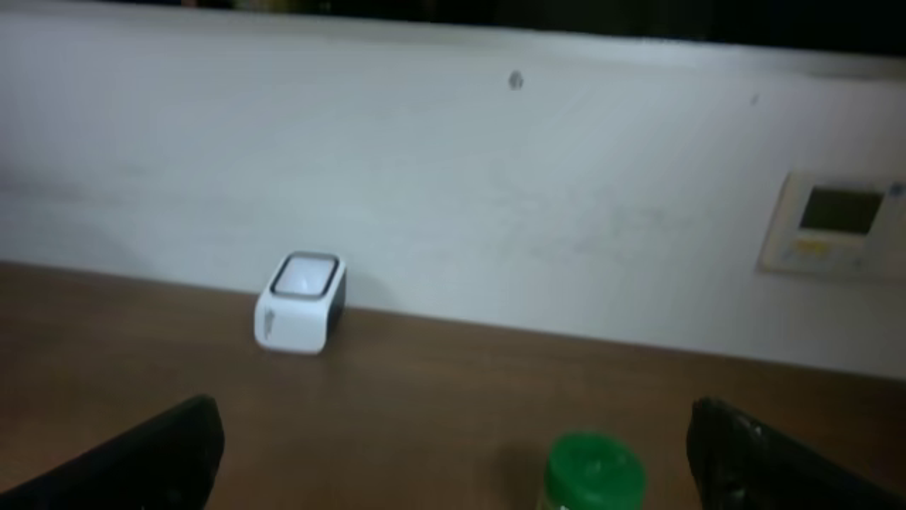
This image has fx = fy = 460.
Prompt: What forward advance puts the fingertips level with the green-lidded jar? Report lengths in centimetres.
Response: 14.8 centimeters

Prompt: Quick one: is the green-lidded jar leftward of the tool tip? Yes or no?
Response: no

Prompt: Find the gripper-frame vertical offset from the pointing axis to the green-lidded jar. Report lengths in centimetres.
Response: 19.1 centimeters down

